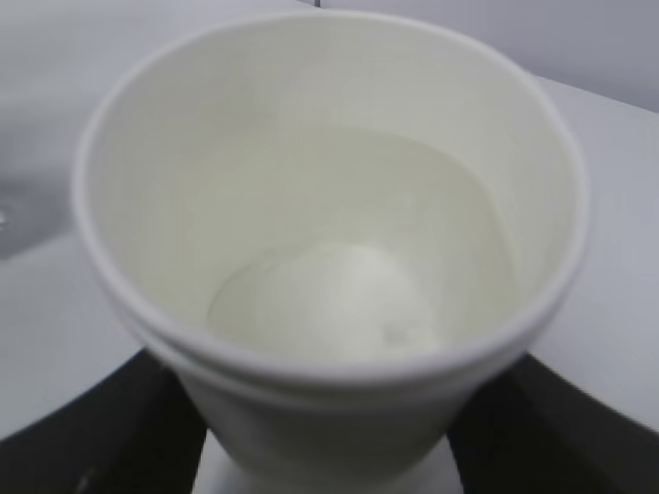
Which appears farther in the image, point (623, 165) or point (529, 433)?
point (623, 165)

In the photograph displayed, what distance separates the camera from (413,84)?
10.3 centimetres

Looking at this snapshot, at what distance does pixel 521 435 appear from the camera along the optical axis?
0.075 m

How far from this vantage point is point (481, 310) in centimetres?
10.5

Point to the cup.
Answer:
[330,413]

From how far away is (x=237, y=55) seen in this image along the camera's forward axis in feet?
0.316

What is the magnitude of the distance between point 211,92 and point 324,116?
2.7cm

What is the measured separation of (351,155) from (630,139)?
0.680 feet

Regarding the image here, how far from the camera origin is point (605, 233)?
21.3 centimetres

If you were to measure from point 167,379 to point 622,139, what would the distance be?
0.852 ft

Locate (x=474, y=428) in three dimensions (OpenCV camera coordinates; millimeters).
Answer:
(27, 38, 96)

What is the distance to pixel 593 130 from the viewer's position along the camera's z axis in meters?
0.269

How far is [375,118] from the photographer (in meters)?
0.112

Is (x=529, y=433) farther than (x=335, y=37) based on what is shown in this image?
No

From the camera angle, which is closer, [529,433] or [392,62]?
[529,433]

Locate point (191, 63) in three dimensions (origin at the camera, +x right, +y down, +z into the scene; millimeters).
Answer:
(-25, -29, 90)

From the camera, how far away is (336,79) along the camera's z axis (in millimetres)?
107

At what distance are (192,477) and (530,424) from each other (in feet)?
0.219
